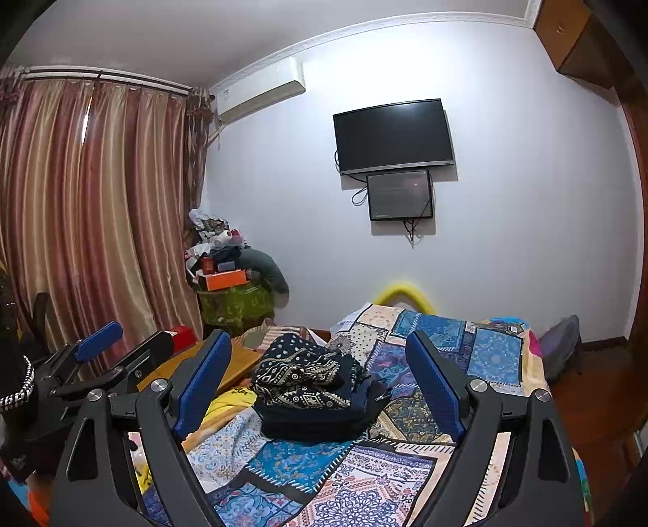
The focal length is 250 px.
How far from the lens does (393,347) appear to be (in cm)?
74.8

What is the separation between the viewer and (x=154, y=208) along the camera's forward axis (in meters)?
1.584

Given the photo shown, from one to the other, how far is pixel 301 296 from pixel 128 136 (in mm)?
1899

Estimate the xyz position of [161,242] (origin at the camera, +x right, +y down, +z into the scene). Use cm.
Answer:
(-116.6, -19.4, 163.1)

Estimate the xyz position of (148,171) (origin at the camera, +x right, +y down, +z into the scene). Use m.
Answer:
(-1.296, -0.745, 1.509)

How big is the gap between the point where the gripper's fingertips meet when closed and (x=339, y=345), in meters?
0.688

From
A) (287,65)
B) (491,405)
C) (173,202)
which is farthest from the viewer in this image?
(173,202)

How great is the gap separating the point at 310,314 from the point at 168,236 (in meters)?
1.268

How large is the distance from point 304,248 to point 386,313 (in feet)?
3.358

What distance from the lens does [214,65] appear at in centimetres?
151.2

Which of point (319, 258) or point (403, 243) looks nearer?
point (403, 243)

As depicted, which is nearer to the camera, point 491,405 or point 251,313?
point 491,405

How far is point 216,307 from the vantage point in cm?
169.2

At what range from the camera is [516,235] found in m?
1.146

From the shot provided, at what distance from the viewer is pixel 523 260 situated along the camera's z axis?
115.0 centimetres

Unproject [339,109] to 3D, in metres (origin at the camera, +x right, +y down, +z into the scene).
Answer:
(0.160, -1.096, 1.472)

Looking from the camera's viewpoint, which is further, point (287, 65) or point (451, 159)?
point (287, 65)

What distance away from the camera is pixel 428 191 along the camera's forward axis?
129.1 centimetres

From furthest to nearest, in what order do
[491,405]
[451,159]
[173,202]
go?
[173,202] > [451,159] > [491,405]

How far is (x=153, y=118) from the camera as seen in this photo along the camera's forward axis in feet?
4.847

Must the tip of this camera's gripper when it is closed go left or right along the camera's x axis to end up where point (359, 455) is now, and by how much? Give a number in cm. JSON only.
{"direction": "right", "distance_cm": 8.2}

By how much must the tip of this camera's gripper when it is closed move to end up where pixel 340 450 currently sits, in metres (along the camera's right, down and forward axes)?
(0.048, 0.331, 0.279)

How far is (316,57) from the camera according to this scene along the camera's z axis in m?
1.425

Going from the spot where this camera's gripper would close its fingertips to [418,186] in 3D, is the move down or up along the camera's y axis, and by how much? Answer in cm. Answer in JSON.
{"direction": "up", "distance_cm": 51.1}

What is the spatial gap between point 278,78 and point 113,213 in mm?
1544

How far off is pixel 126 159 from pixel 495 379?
239.8 centimetres

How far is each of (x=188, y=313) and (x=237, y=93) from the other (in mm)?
1836
